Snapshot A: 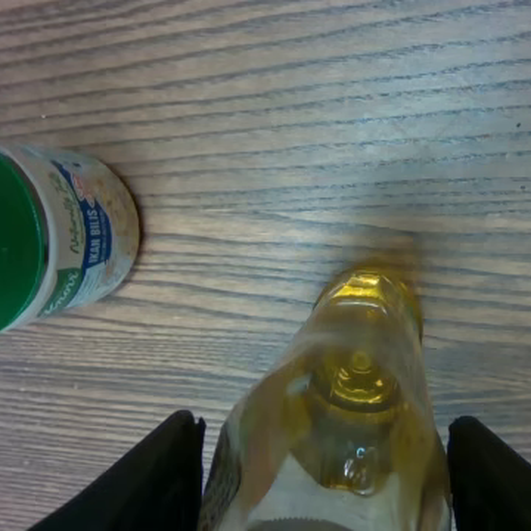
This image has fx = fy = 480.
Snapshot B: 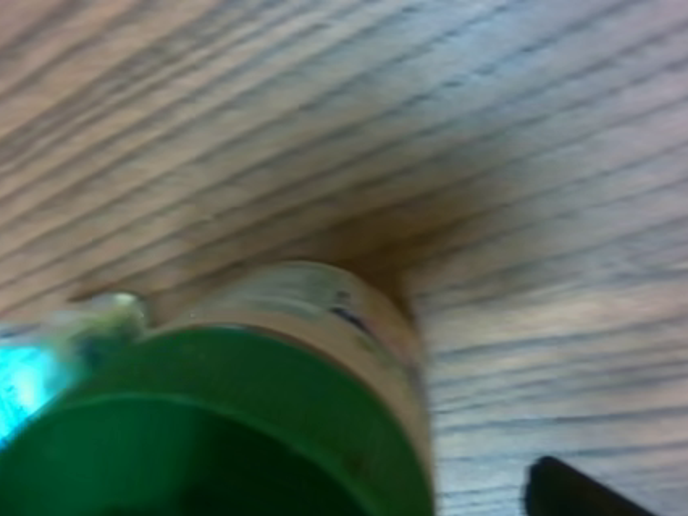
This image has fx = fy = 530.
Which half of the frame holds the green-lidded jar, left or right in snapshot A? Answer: left
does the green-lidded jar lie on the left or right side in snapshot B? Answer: left
